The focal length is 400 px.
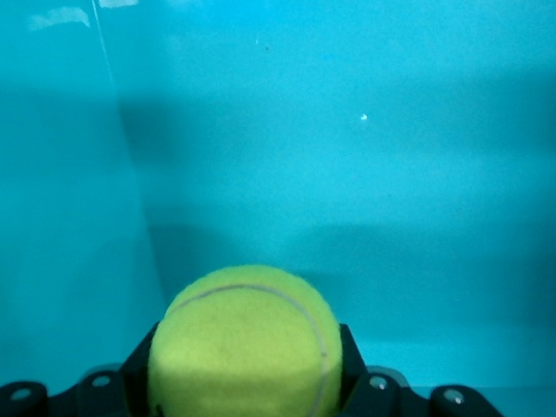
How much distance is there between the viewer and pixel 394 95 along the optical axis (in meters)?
0.172

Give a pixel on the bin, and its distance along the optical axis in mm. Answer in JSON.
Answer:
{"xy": [360, 154], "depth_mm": 184}

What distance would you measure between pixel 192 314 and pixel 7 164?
73 mm

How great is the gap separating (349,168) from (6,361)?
0.147 m

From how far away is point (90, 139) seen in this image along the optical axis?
16.0 centimetres

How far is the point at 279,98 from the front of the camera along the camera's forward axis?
0.178 m

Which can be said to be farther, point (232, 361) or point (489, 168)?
point (489, 168)

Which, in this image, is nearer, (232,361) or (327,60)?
(232,361)

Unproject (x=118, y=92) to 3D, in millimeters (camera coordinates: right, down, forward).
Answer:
(-74, -54, 184)

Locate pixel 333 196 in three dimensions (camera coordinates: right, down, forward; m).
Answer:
(0.027, -0.006, 0.193)

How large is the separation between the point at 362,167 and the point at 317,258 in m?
0.053

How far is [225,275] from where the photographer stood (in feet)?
0.427

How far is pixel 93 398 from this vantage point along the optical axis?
10.6 centimetres

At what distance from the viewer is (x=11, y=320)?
0.122m

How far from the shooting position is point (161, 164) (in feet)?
0.642

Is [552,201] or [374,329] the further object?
[374,329]

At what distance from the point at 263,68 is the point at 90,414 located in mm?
140

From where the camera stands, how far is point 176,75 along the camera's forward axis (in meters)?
0.179
